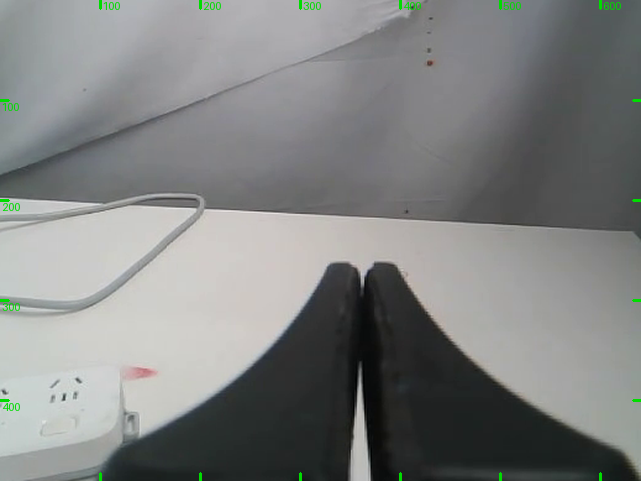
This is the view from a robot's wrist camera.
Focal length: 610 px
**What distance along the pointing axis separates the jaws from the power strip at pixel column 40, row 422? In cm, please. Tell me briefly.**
Approximately 17.5 centimeters.

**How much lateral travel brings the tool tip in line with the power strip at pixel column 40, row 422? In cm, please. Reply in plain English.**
For the power strip at pixel column 40, row 422: 17.6 centimeters to the left.

